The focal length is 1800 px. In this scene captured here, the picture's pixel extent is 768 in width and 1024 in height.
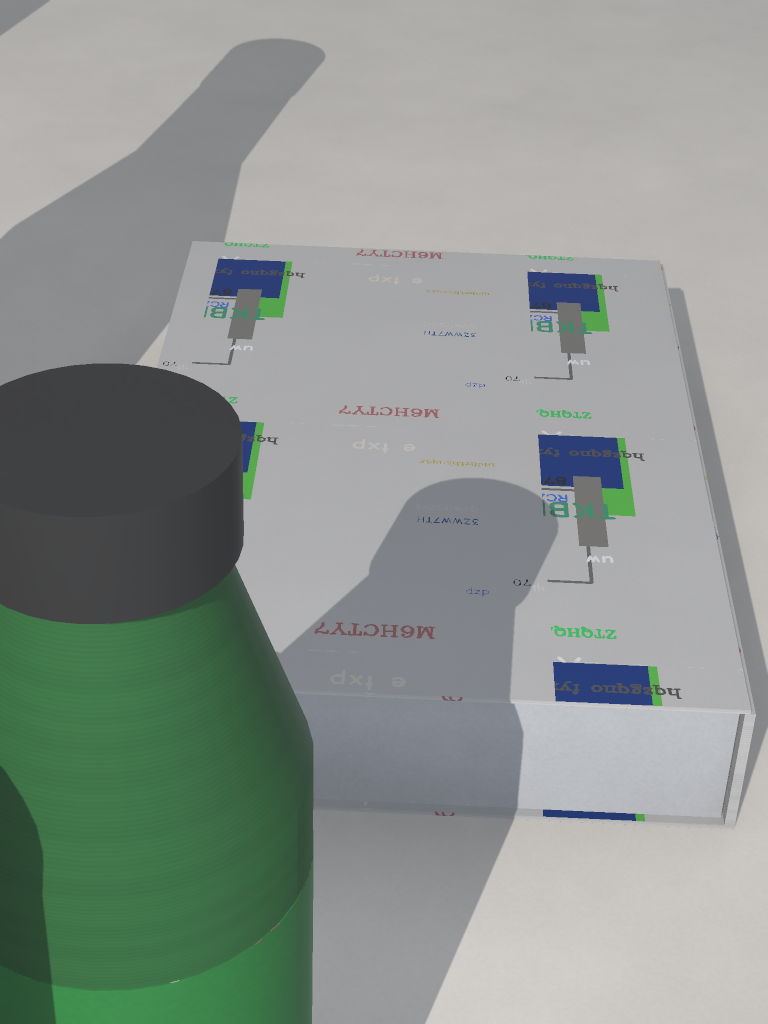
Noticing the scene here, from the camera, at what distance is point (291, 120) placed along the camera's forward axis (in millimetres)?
633

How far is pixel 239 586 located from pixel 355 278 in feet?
0.916

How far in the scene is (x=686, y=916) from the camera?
1.072 feet

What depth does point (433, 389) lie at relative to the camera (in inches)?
16.59

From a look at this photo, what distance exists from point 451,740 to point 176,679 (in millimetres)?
157

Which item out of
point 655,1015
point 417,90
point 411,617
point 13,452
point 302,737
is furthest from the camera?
point 417,90

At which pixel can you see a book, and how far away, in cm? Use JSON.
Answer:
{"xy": [478, 528], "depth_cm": 37.5}

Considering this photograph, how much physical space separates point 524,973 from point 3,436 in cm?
17.0

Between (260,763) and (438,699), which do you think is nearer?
(260,763)

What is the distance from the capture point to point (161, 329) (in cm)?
50.4

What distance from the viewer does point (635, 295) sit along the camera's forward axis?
1.523 ft

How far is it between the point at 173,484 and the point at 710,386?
1.078 feet

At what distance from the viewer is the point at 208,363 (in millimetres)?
429

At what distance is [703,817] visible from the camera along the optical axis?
347 mm

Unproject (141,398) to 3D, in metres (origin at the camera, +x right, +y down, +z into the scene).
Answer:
(-0.026, -0.012, 0.192)

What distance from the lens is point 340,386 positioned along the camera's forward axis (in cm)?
42.1

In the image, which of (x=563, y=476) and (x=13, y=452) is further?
(x=563, y=476)

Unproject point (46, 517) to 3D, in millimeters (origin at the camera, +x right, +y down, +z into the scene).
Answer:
(-33, 1, 173)
